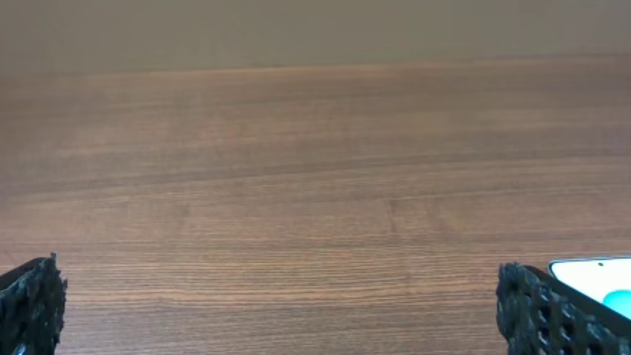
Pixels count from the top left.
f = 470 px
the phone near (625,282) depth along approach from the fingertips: 146mm
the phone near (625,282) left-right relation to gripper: right
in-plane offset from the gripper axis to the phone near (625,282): right 212mm, down 146mm
